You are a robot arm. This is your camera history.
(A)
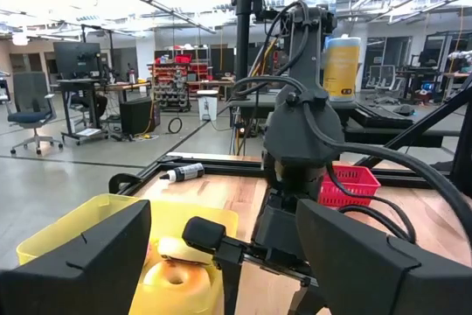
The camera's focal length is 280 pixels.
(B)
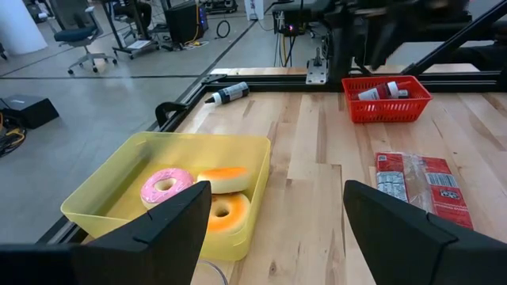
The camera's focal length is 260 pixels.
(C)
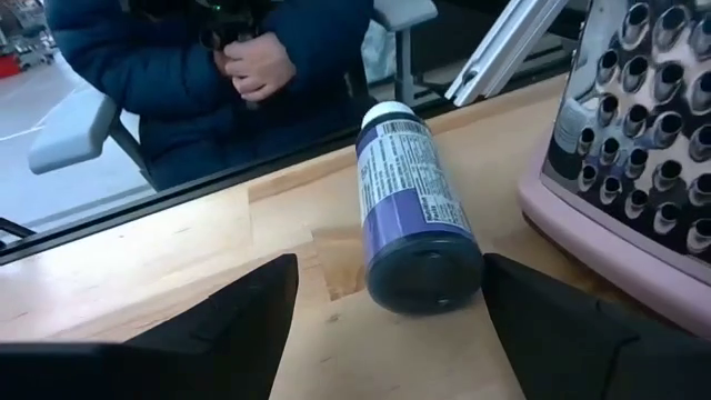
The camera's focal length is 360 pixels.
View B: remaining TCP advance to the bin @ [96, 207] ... 23 centimetres
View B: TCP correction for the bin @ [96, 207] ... Left by 25 centimetres / down by 16 centimetres
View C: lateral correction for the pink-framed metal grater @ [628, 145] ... Right
